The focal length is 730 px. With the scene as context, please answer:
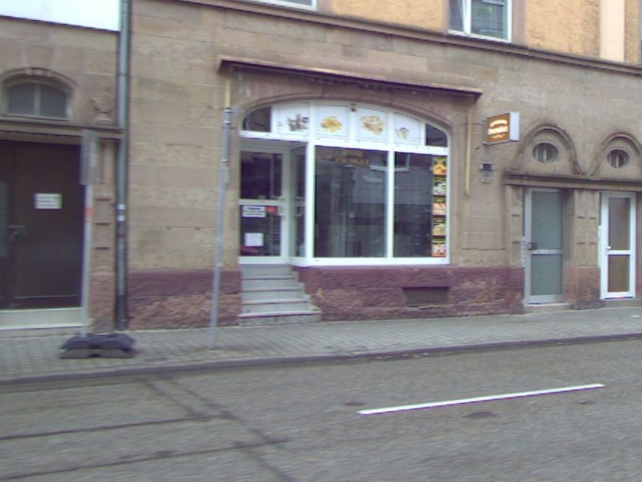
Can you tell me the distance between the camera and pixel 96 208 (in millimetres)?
10629

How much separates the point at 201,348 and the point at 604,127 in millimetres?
9905

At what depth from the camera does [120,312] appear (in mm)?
10827

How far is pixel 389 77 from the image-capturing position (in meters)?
12.5

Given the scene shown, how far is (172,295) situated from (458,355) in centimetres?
442

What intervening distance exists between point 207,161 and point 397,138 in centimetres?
358

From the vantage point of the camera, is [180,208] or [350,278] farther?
[350,278]

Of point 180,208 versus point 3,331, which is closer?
point 3,331

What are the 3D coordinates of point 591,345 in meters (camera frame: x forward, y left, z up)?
(10.33, -3.91, -1.44)

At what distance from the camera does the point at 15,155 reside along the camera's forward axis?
10.6 meters

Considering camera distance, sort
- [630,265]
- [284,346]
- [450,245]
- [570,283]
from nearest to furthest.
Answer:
[284,346]
[450,245]
[570,283]
[630,265]

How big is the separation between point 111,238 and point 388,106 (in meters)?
5.24

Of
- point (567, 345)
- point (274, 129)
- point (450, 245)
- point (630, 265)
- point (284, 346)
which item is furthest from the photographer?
point (630, 265)

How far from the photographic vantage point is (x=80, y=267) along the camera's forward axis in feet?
36.2

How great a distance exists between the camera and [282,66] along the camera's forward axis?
11645mm

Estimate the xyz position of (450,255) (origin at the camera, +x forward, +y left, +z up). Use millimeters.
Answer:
(13438, -2403, -251)

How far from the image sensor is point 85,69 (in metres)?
10.6

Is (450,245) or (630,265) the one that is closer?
(450,245)

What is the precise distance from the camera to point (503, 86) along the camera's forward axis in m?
13.7

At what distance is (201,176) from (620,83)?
932 cm

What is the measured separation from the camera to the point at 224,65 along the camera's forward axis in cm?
1145

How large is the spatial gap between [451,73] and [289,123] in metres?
3.28

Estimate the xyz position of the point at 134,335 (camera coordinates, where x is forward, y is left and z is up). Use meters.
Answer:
(10.09, 2.49, -1.22)
